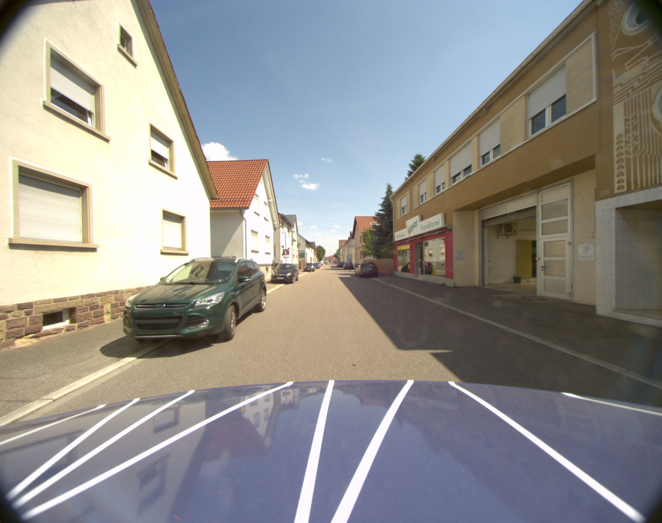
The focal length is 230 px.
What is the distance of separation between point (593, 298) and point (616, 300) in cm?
182

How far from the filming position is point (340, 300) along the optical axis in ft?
32.1

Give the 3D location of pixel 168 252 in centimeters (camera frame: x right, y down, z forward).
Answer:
(-592, -33, 849)

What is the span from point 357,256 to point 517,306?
41306 millimetres

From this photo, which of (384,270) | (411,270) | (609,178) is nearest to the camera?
(609,178)

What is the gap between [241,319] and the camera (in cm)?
542

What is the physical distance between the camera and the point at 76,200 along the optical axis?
5.42 m

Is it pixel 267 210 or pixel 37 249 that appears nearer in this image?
pixel 37 249

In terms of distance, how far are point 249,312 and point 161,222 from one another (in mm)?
5139

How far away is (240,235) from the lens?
48.9 feet

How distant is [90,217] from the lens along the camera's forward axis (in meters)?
5.59

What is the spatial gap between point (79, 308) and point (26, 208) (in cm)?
220

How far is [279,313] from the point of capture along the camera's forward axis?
7.70 m

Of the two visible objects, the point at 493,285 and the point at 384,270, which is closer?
the point at 493,285

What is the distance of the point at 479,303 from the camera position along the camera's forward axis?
8.38 meters

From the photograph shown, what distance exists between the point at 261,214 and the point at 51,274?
1463cm

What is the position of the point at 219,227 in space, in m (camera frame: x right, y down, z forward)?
(-7.14, -2.19, 14.93)

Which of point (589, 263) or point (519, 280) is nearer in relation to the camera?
point (589, 263)

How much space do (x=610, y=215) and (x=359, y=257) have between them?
3966 cm

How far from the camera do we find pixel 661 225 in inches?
204

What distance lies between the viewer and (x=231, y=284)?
17.1ft

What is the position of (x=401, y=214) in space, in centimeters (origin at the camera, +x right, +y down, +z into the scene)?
(616, -405, 2038)

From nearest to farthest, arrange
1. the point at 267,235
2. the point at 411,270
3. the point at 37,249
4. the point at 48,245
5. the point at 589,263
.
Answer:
the point at 37,249 < the point at 48,245 < the point at 589,263 < the point at 411,270 < the point at 267,235
